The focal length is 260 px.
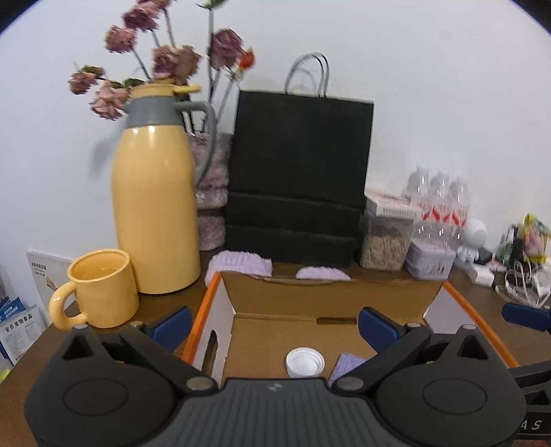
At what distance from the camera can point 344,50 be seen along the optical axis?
42.3 cm

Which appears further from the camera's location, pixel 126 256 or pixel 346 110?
pixel 346 110

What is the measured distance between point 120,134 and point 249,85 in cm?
35.5

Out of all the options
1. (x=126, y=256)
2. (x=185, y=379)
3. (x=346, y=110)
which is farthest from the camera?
(x=346, y=110)

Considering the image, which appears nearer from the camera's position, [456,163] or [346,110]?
[346,110]

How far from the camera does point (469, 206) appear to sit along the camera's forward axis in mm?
494

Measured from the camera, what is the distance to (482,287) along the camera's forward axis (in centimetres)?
44.2

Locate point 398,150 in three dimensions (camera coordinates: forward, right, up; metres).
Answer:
(0.506, 0.280, 0.223)

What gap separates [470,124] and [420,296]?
0.493 meters

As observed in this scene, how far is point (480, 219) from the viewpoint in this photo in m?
0.544

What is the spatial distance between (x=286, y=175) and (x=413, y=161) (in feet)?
1.039

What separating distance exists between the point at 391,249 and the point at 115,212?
0.493 meters

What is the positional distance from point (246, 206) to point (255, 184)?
4.4 centimetres

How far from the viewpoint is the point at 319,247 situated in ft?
1.589

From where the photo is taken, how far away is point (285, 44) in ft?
1.402

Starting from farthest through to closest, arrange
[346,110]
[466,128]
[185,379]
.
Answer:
[466,128]
[346,110]
[185,379]

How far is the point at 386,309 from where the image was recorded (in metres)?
0.334

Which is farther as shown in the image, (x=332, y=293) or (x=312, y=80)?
(x=312, y=80)

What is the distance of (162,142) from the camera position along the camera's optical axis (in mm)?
298

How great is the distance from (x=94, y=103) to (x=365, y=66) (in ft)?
1.765

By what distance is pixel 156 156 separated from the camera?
0.974 ft

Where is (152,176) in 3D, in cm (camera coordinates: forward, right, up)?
(29.9, -16.2, 9.4)

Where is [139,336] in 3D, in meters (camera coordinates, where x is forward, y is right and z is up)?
(0.081, -0.050, -0.033)
